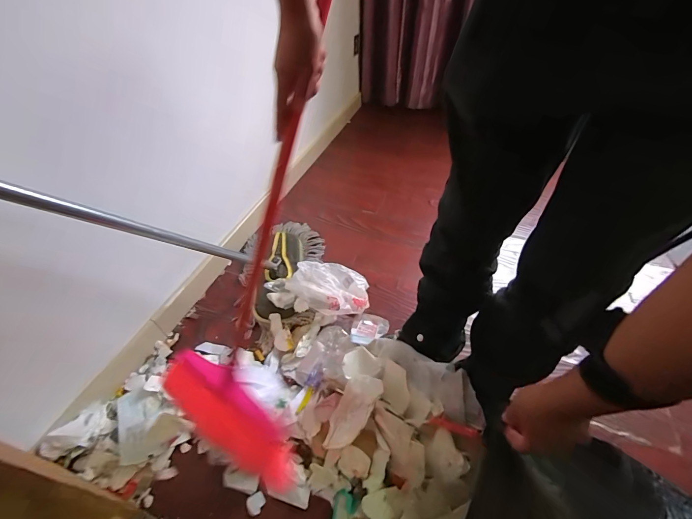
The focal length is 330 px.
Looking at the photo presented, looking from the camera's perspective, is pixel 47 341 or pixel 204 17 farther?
pixel 204 17

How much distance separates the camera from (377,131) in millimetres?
1996

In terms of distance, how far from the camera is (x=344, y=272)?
889 mm

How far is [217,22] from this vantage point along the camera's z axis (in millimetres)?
910

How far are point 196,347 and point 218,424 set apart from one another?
1.026ft

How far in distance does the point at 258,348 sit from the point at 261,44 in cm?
92.2

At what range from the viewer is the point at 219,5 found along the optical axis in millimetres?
899

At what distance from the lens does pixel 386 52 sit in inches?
69.18

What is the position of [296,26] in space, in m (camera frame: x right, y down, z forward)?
(-0.061, -0.286, 0.401)

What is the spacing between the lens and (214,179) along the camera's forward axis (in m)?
1.05

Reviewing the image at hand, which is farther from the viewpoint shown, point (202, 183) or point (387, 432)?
point (202, 183)

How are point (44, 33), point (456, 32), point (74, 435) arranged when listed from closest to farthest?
point (44, 33) < point (74, 435) < point (456, 32)

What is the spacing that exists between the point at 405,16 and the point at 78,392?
1972mm

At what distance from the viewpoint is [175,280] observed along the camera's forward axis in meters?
0.89

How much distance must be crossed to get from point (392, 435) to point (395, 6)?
189.8cm

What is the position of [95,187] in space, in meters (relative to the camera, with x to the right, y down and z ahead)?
(-0.583, -0.166, 0.760)

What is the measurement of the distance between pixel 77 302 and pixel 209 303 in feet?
1.01

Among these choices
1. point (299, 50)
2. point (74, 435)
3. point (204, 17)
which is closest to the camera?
point (299, 50)

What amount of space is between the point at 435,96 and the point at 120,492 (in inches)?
77.69

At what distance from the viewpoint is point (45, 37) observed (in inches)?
22.61

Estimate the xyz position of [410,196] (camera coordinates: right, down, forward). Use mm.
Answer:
(267, -258, 1346)

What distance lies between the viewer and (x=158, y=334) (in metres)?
0.83

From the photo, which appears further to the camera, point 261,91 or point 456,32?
point 456,32
